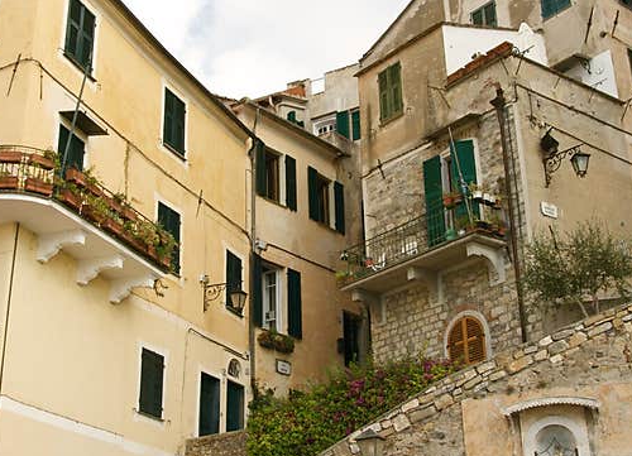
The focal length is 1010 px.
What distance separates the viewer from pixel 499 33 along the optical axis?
79.5ft

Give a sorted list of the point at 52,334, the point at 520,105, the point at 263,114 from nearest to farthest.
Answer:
the point at 52,334, the point at 520,105, the point at 263,114

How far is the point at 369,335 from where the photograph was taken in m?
26.7

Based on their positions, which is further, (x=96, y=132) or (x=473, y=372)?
(x=96, y=132)

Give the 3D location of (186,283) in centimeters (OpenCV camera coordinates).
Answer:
(-290, 125, 2251)

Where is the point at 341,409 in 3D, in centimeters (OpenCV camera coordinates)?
(50, 350, 1939)

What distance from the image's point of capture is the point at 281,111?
35.7 metres

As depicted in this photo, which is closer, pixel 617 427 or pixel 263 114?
pixel 617 427

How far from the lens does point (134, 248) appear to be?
1920cm

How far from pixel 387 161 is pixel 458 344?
213 inches

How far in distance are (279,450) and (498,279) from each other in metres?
5.61

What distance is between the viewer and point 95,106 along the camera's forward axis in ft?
67.8

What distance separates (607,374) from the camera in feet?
51.4

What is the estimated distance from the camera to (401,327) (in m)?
22.6

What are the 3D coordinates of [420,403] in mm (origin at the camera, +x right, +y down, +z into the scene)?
(1711, 2886, 16576)

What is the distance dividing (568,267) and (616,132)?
5.29m

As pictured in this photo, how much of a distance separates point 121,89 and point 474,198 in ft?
25.9

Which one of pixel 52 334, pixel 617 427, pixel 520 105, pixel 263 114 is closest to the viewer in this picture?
pixel 617 427

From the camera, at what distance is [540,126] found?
21715 mm

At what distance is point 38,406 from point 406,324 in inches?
341

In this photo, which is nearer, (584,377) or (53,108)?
(584,377)

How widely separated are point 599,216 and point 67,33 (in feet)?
38.6

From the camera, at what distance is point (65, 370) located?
18.0 meters
